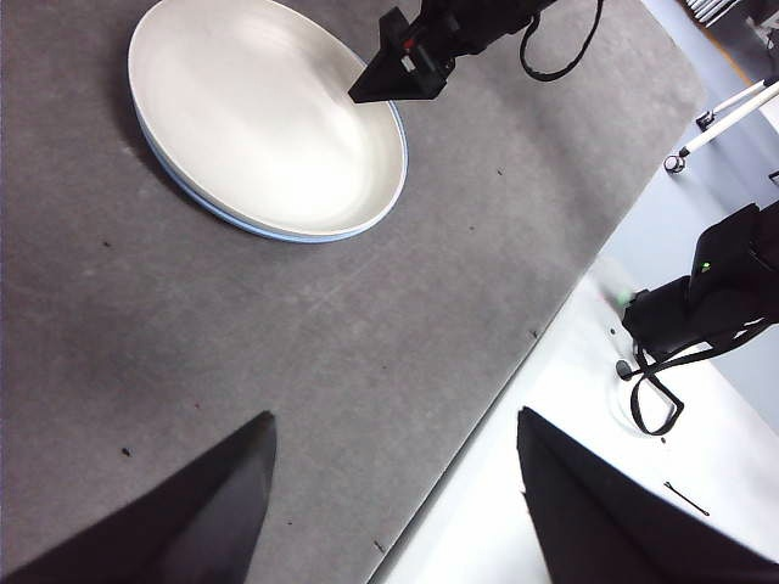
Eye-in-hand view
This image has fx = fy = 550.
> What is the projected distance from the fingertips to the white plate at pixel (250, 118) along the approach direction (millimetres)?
Estimated 322 mm.
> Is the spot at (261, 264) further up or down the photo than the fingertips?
The spot at (261, 264) is further up in the photo.
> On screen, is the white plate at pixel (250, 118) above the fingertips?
Yes.
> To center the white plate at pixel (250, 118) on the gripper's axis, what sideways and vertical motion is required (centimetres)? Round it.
The alignment correction needed for the white plate at pixel (250, 118) in the gripper's own frame is 11 cm to the left and 5 cm up.
